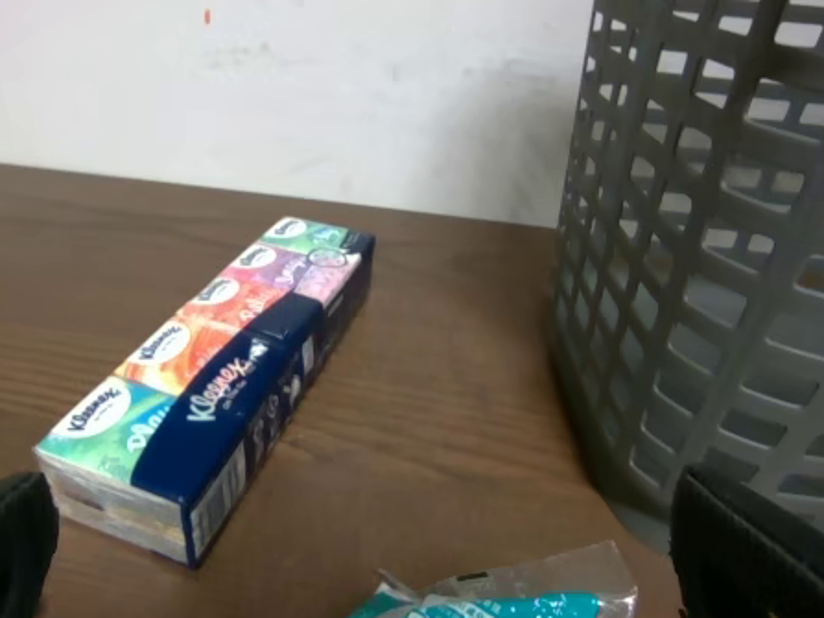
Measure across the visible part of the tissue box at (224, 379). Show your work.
Actual size ≈ 8.5 cm
Opposite edges: (153, 334), (288, 420)
Apparent size = sqrt((288 - 153)^2 + (420 - 334)^2) = 160 px
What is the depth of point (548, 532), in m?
0.29
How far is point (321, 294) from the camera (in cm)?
36.5
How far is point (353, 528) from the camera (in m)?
0.29
